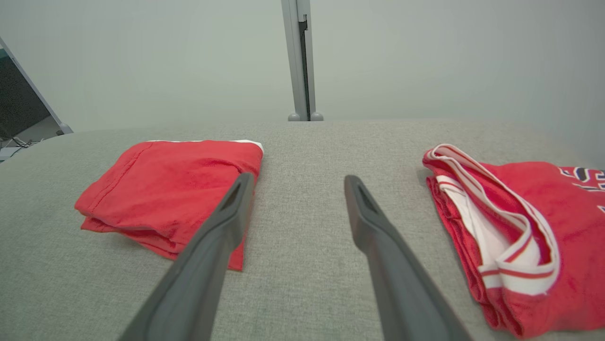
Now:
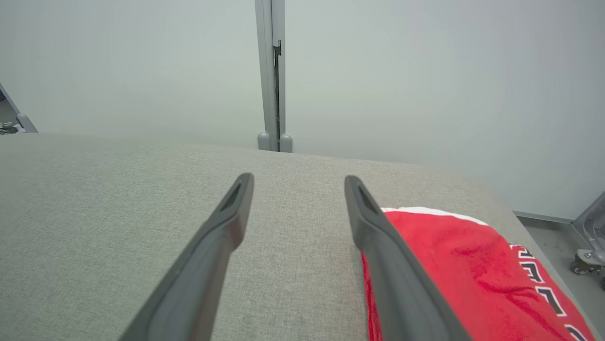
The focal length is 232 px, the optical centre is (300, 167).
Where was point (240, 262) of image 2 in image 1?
[311, 206]
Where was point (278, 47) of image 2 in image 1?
[303, 22]
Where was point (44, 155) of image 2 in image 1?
[98, 143]
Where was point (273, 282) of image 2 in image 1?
[348, 220]
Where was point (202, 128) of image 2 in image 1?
[233, 116]
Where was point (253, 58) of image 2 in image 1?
[280, 37]
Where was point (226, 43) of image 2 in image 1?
[252, 25]
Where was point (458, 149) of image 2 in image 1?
[498, 106]
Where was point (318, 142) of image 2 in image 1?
[349, 116]
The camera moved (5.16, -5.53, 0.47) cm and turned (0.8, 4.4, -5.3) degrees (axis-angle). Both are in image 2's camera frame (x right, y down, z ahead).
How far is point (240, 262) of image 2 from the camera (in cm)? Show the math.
Match in image 1: (311, 206)
Lens distortion: small
With the camera's turn undone = (311, 206) rotated by (-0.8, -4.4, 5.3) degrees = (289, 209)
Shift in y = 209 - 262 = -53 px
Pixels from centre = 209 - 167 = 42 px
Depth = (focal length * move down - pixels from centre * move ahead) / shift = (232 * (-5.53) - 42 * 0.47) / (-53) = (-1282.96 - 19.74) / (-53) = -1302.7 / (-53) = 24.6 cm
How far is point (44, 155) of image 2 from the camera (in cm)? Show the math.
Match in image 1: (98, 143)
Lens distortion: too large to triangulate
Depth by eye: about 40.4 cm
